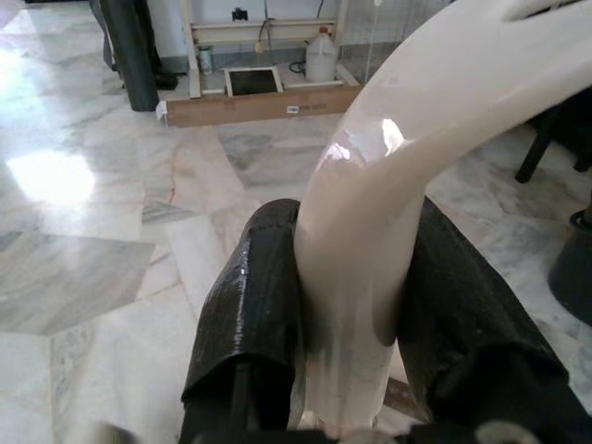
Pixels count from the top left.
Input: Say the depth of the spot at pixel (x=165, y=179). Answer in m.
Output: 1.278
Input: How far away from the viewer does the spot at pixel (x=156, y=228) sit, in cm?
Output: 110.4
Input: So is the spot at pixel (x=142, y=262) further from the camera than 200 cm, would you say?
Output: No.
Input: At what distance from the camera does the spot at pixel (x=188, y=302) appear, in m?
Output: 0.919
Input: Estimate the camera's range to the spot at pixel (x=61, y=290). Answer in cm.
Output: 93.9
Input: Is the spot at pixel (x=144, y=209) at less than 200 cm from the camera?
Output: Yes.
